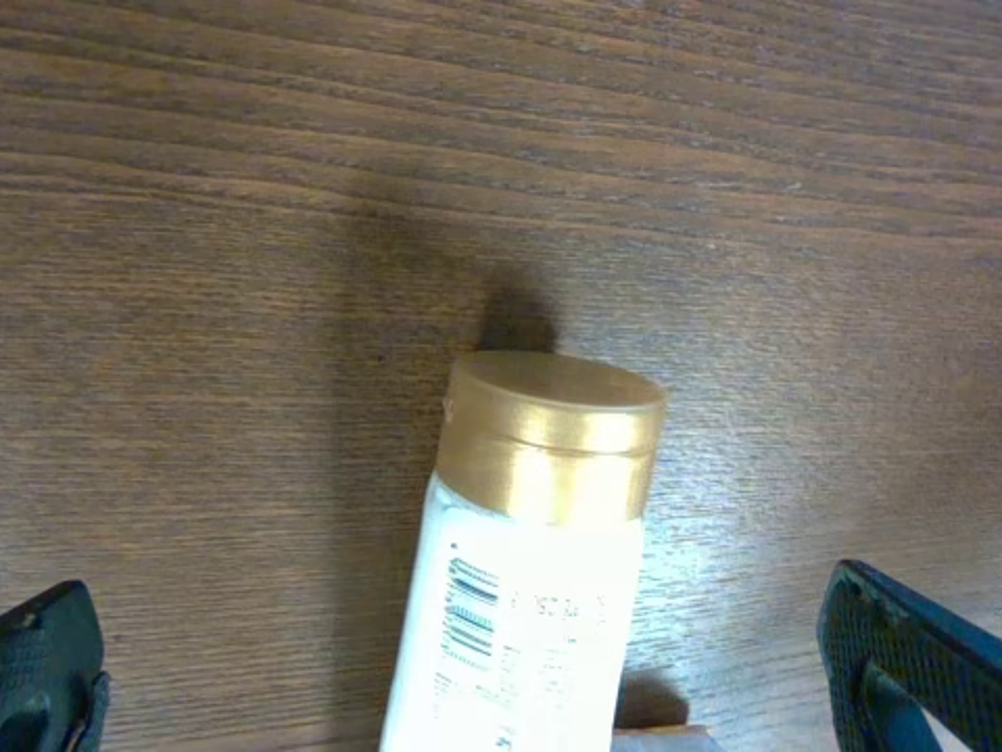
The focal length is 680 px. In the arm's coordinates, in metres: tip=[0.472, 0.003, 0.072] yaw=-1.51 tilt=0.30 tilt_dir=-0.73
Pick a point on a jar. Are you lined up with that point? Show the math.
Jar: pixel (529, 560)
Where the gripper would land: (372, 433)
Error right in the picture ~ 0.027 m
Error up in the picture ~ -0.015 m
Picture right, in the arm's axes = (cos(yaw), sin(yaw)) = (cos(-1.51), sin(-1.51)) = (0.061, -0.998)
Picture up, in the arm's axes = (-sin(yaw), cos(yaw)) = (0.998, 0.061)
Move = error right * picture right + error up * picture up = 0.027 * (0.061, -0.998) + (-0.015) * (0.998, 0.061) = (-0.013, -0.028) m
Target = tip + move = (0.472, 0.003) + (-0.013, -0.028) = (0.459, -0.025) m
Distance to move = sqrt((-0.013)**2 + (-0.028)**2) = 0.031 m
Lined up (within 0.02 m)? 0.031 >= 0.02, so no
